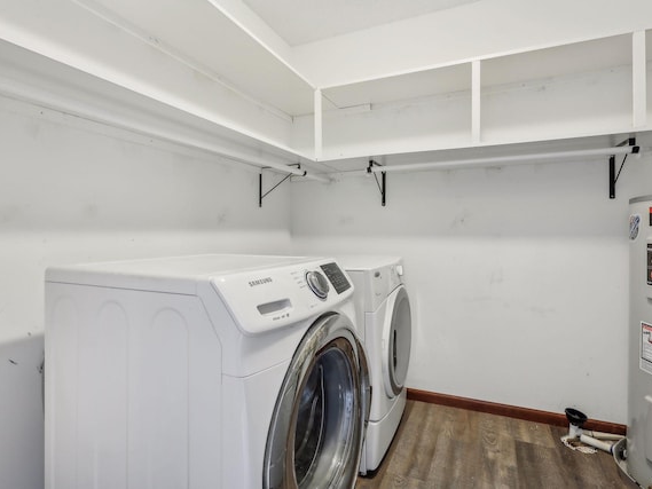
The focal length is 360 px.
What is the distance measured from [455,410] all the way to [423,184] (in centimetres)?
143

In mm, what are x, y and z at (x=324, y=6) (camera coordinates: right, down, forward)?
(-6, -1395, 2090)

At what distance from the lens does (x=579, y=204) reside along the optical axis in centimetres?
194

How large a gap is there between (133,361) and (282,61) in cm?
153

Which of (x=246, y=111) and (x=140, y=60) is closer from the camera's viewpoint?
(x=140, y=60)

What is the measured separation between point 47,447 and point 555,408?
2367 millimetres

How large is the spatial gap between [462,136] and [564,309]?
3.76 ft

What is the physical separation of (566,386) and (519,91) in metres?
1.69

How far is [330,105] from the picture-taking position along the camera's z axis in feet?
7.89

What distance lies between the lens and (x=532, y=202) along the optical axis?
2.05 m

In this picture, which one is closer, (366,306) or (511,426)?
(366,306)

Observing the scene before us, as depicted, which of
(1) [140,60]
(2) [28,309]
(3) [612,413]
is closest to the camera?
(2) [28,309]

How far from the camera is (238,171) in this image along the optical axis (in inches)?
83.5

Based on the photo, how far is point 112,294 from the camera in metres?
0.91

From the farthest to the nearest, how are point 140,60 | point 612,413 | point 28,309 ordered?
1. point 612,413
2. point 140,60
3. point 28,309

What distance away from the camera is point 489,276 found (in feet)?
7.06

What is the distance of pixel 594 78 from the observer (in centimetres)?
186

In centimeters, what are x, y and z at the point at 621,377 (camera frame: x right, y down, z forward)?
(159, 71, 191)

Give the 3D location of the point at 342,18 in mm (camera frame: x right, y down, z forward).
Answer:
(100, -1404, 2220)

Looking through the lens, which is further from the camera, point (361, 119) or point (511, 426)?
point (361, 119)

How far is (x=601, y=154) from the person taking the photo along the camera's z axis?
1.69 m

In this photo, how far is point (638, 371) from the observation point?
157 cm

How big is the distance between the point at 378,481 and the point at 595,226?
171 cm
